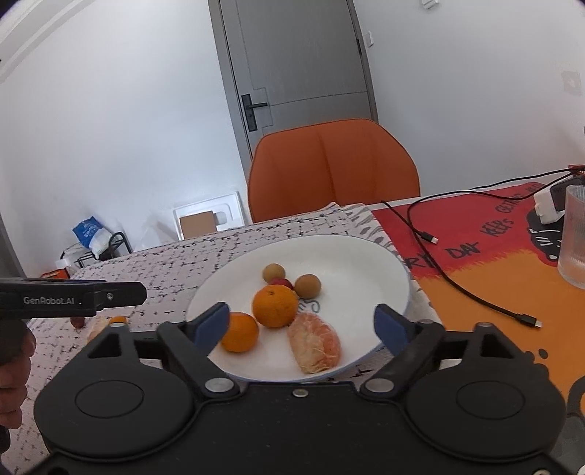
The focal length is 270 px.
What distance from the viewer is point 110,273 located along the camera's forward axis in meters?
0.443

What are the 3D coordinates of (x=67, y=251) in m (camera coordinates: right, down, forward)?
(-1.815, 0.082, 1.544)

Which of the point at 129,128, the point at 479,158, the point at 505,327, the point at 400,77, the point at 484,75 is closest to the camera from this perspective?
the point at 505,327

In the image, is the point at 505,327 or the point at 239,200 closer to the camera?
the point at 505,327

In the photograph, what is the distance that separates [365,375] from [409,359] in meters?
0.137

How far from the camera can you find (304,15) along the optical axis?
1.250m

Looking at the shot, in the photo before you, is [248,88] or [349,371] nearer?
[349,371]

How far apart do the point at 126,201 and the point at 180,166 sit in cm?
50.5

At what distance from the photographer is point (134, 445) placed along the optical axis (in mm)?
32

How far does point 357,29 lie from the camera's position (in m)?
1.300

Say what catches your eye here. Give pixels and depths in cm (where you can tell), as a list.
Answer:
- small red fruit (280, 281)
- red-orange mat (486, 263): 27.4 cm
- white plate (366, 263): 27.4 cm
- white charger (548, 205)
- ribbed glass (574, 238)
- peeled citrus (315, 342): 19.1 cm

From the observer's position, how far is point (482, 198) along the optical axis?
0.439 m

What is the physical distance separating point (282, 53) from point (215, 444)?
69.33 inches

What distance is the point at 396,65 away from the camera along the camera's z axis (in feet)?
3.553

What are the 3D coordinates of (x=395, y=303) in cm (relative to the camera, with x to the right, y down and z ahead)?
(7.6, 5.0, 20.5)

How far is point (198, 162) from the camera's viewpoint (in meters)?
1.595

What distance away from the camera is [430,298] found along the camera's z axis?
250 mm

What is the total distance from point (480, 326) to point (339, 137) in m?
0.755
